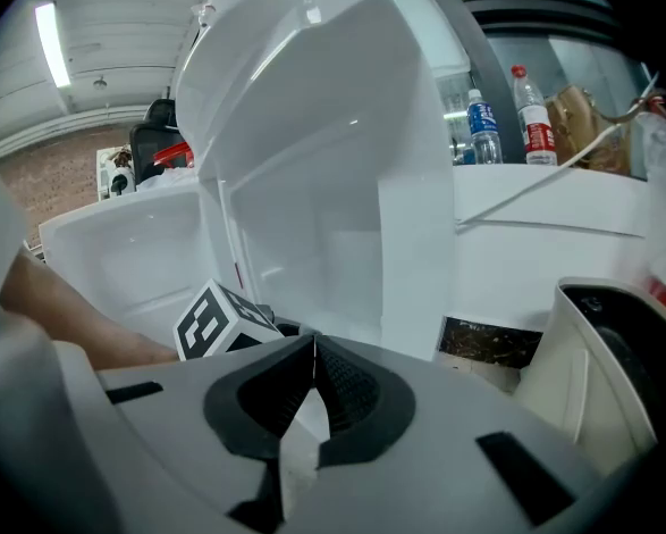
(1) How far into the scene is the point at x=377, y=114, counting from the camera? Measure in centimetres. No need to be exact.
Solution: 7 centimetres
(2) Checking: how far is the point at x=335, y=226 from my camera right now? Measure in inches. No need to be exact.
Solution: 12 inches
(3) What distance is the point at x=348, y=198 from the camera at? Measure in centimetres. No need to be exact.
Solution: 28 centimetres
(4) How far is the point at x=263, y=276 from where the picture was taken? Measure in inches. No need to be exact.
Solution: 11 inches
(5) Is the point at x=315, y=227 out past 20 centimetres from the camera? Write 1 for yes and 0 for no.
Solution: 1
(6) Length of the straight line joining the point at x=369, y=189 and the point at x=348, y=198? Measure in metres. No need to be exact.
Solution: 0.04 metres
